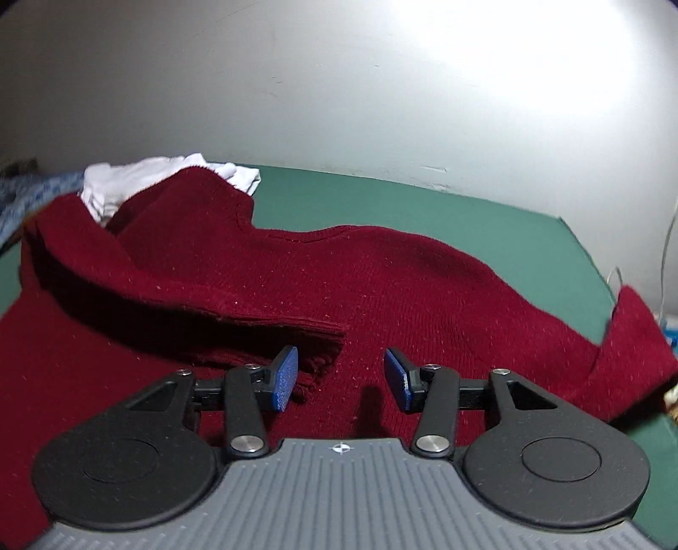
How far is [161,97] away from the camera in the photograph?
1.436 feet

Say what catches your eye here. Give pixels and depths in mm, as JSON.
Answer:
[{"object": "cuff", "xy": [314, 339], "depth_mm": 137}, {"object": "pale wall", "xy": [339, 84], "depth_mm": 404}]

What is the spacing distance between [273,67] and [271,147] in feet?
0.447

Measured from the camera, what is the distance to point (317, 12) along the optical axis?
33.7 centimetres

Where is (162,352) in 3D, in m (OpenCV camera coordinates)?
(-0.106, 0.042, 0.160)

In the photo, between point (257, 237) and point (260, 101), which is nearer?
point (257, 237)

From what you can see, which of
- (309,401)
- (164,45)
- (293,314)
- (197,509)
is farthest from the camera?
(164,45)

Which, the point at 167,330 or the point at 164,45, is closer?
the point at 167,330

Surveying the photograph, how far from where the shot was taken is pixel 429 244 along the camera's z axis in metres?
0.266

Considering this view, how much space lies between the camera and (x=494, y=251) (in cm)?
32.5

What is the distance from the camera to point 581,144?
1.219ft

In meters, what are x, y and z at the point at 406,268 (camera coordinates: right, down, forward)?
(0.051, -0.010, 0.253)

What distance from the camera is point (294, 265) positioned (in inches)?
10.00

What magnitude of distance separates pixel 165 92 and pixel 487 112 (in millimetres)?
547

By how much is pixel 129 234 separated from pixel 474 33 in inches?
19.29

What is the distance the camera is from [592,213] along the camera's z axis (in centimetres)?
42.9

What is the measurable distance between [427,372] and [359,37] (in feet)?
1.510

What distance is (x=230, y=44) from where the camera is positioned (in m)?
0.378
